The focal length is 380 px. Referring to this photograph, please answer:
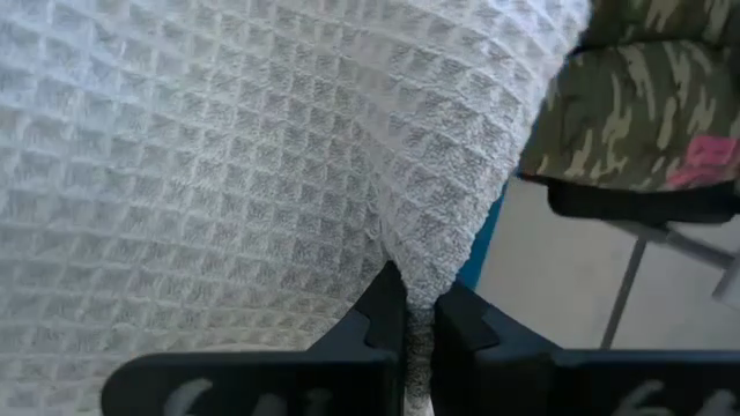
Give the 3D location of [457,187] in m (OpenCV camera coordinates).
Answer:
(0.019, -0.006, 0.086)

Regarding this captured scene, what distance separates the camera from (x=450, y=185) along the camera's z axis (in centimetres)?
8.6

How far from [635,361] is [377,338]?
0.037 metres

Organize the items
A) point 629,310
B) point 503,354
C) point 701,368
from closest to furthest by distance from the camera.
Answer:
point 701,368 → point 503,354 → point 629,310

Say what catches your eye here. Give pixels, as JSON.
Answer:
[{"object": "pale grey towel", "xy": [232, 163]}]

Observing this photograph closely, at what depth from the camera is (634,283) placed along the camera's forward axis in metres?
1.316

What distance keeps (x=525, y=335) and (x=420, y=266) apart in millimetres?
30

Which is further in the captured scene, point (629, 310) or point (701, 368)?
point (629, 310)

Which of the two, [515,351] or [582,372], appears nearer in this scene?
[582,372]

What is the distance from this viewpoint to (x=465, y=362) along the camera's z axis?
0.061 m

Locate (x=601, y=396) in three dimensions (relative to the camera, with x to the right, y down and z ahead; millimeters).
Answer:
(22, 18, 36)

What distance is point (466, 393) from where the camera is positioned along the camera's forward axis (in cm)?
6.2

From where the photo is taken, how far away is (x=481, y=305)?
75 millimetres

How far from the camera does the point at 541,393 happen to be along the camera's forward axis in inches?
1.52

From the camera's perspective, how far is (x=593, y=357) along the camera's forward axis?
0.114 feet

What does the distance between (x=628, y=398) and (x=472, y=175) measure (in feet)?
0.185

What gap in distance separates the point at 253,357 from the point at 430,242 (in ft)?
0.188

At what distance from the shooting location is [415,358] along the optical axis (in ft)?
0.283
